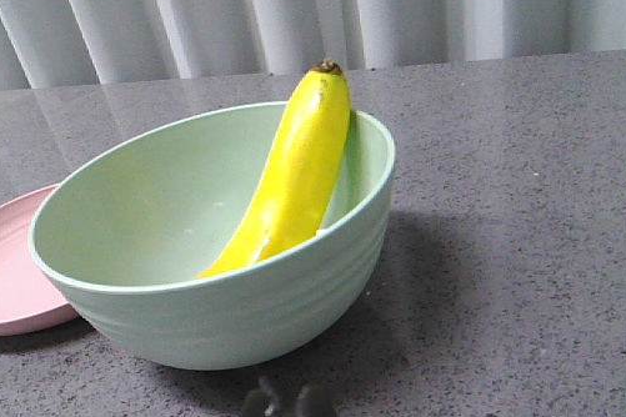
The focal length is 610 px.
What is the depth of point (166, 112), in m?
0.741
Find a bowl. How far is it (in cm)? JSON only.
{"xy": [124, 236], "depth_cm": 39.6}
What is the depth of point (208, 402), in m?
0.325
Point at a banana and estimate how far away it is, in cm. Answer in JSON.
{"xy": [285, 214], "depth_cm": 35.5}
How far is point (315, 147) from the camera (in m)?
0.351
